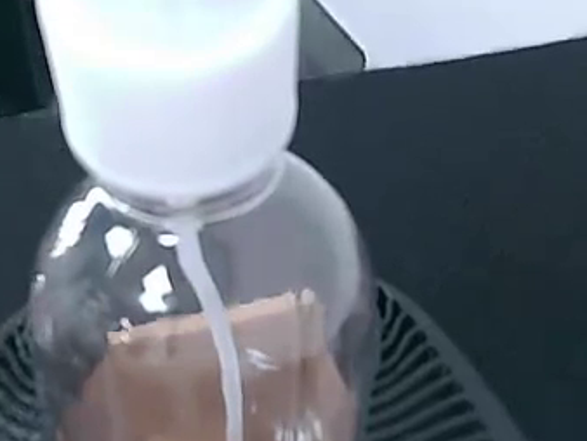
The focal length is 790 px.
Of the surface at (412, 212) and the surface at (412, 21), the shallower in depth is the surface at (412, 212).
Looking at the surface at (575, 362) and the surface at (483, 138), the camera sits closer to the surface at (575, 362).
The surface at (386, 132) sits 30.5 cm from the camera.
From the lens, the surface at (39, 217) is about 27.0 cm away.
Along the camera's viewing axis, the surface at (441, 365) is 10.4 cm out.
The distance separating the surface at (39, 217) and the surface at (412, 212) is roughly 12.9 cm.
